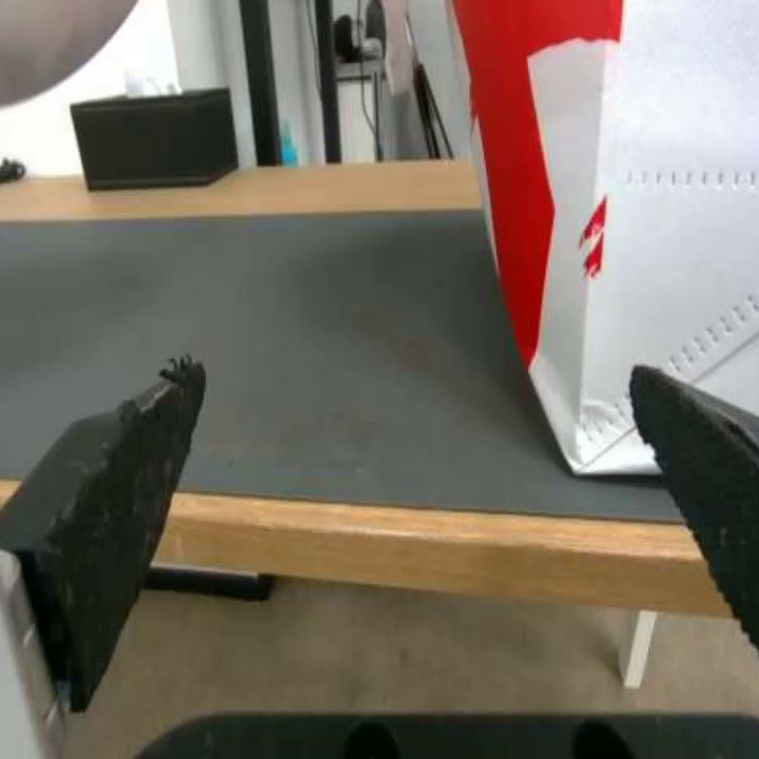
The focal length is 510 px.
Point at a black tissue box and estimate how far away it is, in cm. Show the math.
Location: (160, 140)
Edges: (79, 147), (234, 134)
Size in pixels = sqrt((234 - 79)^2 + (147 - 134)^2) = 156 px
True size: about 22.9 cm
Depth = focal length * true size / size in pixels = 510 * 22.9 / 156 = 74.9 cm
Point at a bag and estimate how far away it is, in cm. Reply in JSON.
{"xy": [677, 151], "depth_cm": 20.2}
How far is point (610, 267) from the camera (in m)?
0.221
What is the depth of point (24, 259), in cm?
54.9
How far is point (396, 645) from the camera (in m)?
1.112
